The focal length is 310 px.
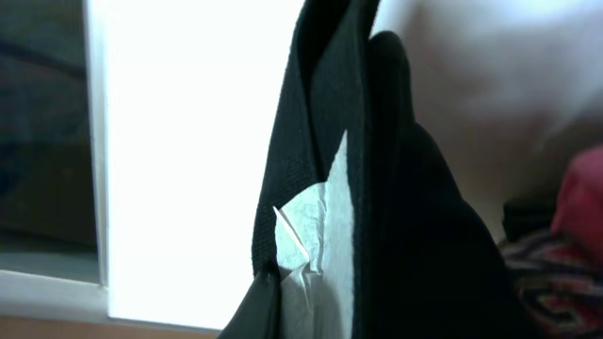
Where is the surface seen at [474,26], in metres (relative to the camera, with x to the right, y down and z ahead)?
(0.085, -0.072, 0.152)

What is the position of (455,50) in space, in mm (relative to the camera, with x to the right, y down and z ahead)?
(80, -63, 161)

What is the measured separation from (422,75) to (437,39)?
0.069ft

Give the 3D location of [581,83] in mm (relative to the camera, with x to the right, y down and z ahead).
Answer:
(151, -47, 165)

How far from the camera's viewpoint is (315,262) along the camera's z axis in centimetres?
7.8

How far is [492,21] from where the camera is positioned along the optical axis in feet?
0.488

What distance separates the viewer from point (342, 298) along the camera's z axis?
0.064 meters

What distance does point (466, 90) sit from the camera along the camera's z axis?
0.575ft

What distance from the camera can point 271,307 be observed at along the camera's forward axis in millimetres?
65

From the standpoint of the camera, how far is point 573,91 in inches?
6.62

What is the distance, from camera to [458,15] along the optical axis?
15.0 cm

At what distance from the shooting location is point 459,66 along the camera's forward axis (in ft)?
0.547

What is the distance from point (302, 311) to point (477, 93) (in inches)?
6.55

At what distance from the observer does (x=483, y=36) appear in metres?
0.154
